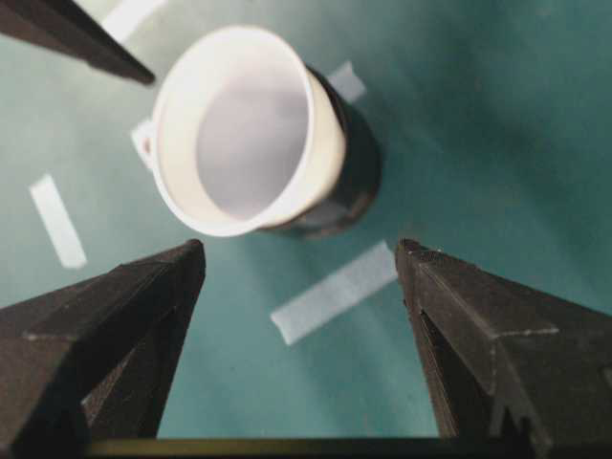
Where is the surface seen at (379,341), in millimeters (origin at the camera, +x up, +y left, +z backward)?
(-50, -37, -299)

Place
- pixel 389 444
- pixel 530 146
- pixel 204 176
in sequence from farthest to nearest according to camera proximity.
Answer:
pixel 530 146 → pixel 204 176 → pixel 389 444

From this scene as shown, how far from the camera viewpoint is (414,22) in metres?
0.308

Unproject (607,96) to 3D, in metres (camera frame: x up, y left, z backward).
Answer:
(0.063, -0.135, -0.273)

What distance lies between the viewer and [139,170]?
360mm

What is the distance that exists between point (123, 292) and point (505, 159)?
0.744 feet

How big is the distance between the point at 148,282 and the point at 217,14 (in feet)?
0.910

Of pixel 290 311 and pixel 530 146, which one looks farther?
pixel 290 311

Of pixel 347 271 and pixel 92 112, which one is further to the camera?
pixel 92 112

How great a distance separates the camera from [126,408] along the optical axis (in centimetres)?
11.6

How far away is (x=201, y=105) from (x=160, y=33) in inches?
6.62

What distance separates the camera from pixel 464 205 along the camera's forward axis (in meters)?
0.291

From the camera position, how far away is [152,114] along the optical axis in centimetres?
36.1

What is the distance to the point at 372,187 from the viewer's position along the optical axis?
0.295m

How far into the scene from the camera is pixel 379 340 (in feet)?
0.982

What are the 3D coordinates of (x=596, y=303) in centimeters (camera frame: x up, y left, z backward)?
(-2.8, -12.6, -26.6)

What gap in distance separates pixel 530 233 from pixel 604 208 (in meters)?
0.032

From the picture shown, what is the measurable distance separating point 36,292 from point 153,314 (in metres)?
0.301

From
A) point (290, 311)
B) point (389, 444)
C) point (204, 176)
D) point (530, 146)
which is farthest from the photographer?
point (290, 311)

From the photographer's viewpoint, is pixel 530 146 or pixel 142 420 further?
pixel 530 146

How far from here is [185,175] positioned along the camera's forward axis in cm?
22.0

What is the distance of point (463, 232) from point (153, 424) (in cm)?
19.8

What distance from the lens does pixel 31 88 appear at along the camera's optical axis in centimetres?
39.7
